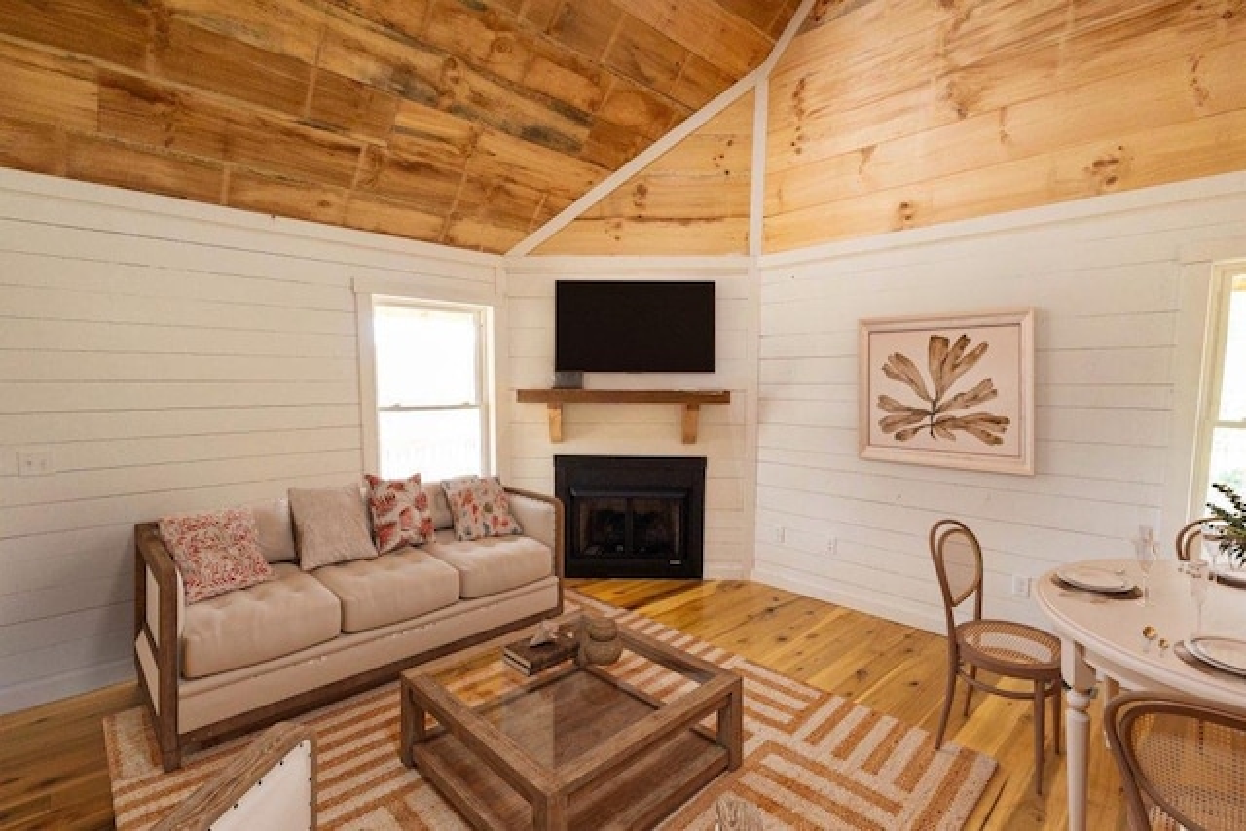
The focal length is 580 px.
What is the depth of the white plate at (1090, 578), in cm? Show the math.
Edges: (1054, 573), (1136, 587)
Physical size ≈ 29.5 cm
Apparent size = √((1136 − 1054)² + (587 − 573)²) = 83 px
Depth = focal length × physical size / apparent size = 580 × 29.5 / 83 = 206.1 cm
